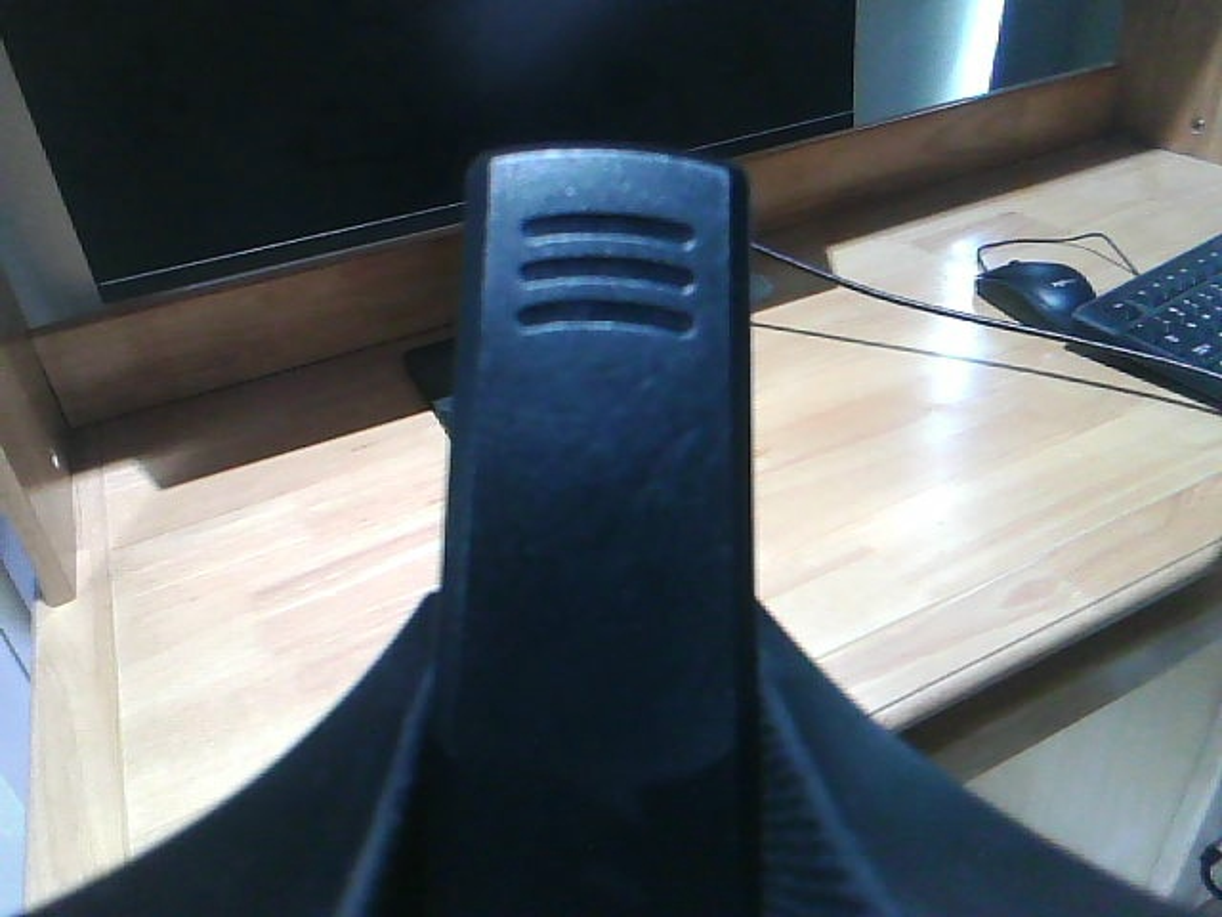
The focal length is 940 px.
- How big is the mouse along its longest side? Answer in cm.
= 8.9
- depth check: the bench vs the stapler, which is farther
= bench
